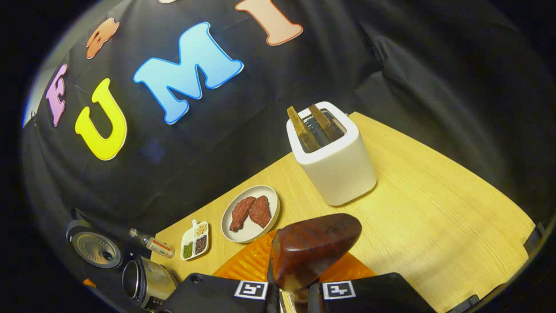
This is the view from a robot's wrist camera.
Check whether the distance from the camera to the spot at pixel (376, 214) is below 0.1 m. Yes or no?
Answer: no
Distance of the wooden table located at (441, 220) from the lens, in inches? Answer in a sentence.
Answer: The distance from the camera to the wooden table located at (441, 220) is 8 in.
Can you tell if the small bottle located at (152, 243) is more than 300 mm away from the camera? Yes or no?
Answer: yes
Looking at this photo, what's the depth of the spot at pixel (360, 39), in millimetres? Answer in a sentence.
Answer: The z-distance from the camera to the spot at pixel (360, 39) is 540 mm.
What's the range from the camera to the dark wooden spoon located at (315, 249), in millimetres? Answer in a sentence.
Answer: The distance from the camera to the dark wooden spoon located at (315, 249) is 58 mm.
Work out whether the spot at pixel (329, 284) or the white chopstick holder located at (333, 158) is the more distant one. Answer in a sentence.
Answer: For the spot at pixel (329, 284) versus the white chopstick holder located at (333, 158), the deeper object is the white chopstick holder located at (333, 158).
